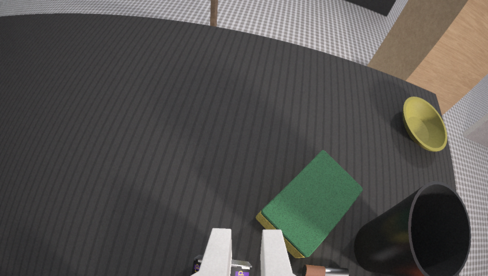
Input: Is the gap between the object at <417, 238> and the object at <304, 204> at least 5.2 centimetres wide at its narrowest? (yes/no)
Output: No
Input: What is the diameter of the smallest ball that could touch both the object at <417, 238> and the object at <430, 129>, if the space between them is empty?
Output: 12.5 centimetres
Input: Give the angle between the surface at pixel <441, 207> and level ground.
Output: 83 deg
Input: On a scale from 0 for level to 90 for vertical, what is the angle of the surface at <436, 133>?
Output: 45 deg
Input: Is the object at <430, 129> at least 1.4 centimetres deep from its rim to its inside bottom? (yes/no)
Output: Yes
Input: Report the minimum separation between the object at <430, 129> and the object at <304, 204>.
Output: 14.1 centimetres
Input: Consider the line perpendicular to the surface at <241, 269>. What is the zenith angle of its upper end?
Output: 35 deg
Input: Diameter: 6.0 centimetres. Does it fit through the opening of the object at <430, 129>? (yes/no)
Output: Yes
